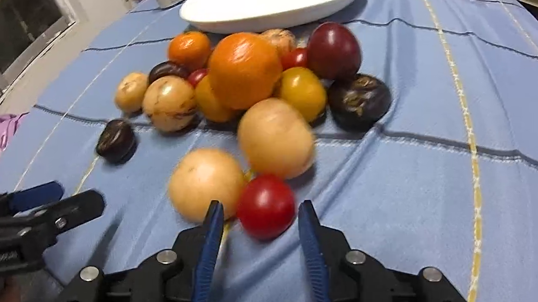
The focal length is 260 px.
If this photo were flipped left to right, which half would the dark purple fruit at (359, 101) appear in, right or left? Return JSON.
=> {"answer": "left"}
Should I advise someone starting from the small red tomato at (264, 212) to search to the right in the image for the dark purple fruit at (359, 101)? Return JSON.
=> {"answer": "yes"}
